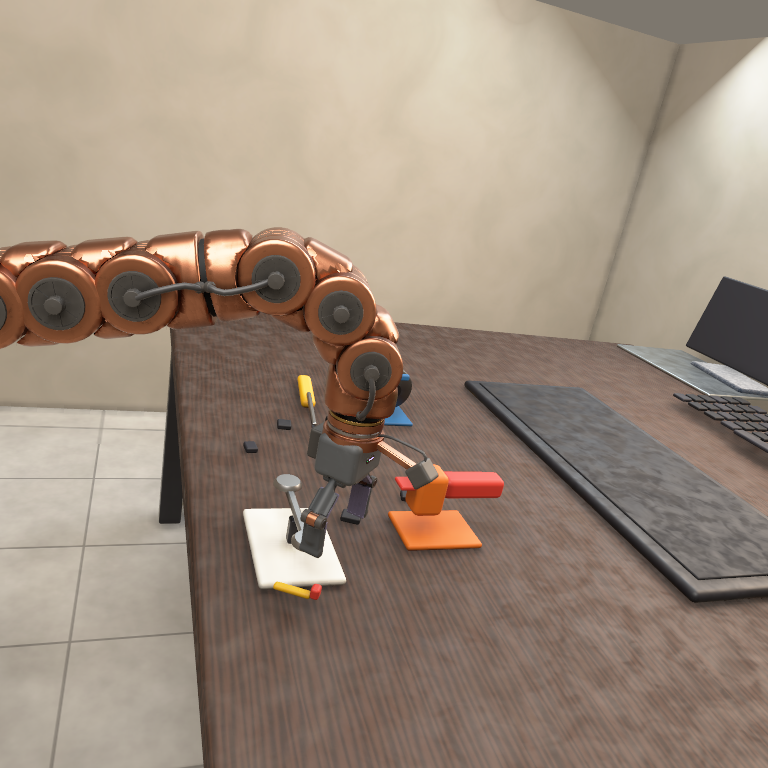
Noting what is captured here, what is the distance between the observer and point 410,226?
2.961 meters

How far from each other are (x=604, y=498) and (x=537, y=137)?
2.203 m

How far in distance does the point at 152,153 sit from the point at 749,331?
2.315 metres

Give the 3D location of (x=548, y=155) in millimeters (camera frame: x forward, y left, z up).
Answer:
(3032, -755, 1049)

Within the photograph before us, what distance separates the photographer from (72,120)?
94.72 inches

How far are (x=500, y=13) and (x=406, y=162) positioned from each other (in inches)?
27.58

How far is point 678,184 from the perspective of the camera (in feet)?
9.778

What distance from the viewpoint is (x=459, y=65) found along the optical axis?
275.3cm

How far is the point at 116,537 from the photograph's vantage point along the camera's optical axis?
2.073 m

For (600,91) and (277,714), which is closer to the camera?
(277,714)

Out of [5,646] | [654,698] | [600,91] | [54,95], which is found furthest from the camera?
[600,91]

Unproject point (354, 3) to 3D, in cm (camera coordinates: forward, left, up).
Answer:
(254.1, 11.4, 146.4)

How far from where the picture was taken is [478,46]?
108.13 inches

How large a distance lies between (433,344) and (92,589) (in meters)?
1.218

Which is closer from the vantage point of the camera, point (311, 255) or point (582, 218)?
point (311, 255)

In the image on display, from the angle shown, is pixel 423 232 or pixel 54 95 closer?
pixel 54 95

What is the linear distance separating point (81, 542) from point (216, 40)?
1835 mm

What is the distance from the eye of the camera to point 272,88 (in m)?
2.569

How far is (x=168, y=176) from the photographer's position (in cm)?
257.7

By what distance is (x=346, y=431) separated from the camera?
2.333 feet

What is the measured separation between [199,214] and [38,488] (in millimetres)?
1202

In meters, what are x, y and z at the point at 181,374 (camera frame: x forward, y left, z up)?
(1.479, 0.454, 0.021)

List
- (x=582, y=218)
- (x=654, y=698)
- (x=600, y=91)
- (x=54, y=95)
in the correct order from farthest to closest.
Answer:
(x=582, y=218) → (x=600, y=91) → (x=54, y=95) → (x=654, y=698)
